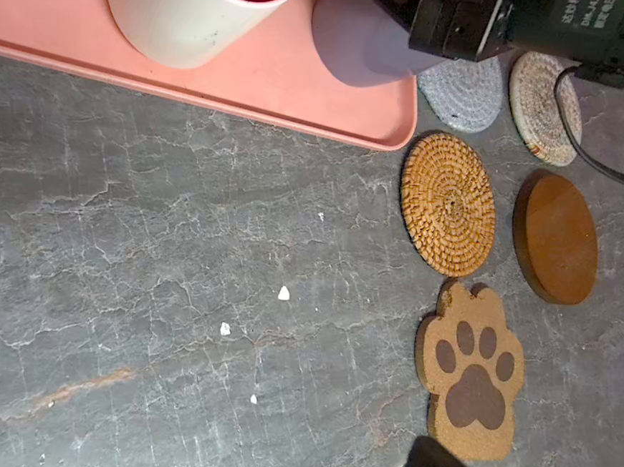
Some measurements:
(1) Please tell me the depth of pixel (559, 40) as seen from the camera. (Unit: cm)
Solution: Roughly 22.2cm.
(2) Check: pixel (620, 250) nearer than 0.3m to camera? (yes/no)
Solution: No.
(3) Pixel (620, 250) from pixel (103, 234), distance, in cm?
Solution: Roughly 55.0cm.
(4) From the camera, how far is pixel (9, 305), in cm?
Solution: Roughly 21.2cm.
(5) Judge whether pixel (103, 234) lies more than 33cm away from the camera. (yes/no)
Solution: No.
